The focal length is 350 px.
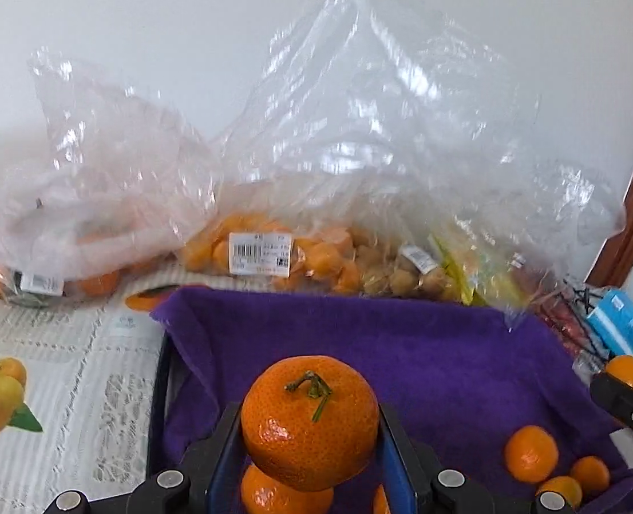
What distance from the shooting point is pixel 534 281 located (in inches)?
9.37

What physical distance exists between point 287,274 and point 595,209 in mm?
267

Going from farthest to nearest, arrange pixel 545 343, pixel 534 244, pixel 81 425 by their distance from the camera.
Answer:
pixel 545 343 → pixel 534 244 → pixel 81 425

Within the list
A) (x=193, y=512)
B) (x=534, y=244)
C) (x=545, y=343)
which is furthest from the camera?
(x=545, y=343)

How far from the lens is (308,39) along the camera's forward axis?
181 mm

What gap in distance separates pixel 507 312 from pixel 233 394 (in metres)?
0.246

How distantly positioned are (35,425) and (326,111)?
0.796 feet

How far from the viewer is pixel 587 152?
1.323 feet

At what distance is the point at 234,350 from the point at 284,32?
0.214 metres

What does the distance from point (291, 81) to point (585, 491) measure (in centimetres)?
33.9

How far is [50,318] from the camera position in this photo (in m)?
0.217

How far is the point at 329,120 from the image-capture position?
0.163m

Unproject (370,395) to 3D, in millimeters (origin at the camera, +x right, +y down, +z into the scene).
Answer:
(16, 42, 100)

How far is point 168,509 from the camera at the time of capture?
56 millimetres

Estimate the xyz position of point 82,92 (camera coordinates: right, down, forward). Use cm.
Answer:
(-13.6, -10.7, 16.1)

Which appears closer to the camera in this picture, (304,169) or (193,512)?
(193,512)

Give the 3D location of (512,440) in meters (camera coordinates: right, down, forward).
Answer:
(0.135, 0.117, 0.187)

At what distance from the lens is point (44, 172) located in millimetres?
171

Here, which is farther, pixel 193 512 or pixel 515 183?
pixel 515 183

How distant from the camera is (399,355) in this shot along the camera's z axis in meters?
0.265

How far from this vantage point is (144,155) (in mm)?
178

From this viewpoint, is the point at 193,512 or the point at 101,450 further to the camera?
the point at 101,450

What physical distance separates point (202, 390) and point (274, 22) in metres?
0.347
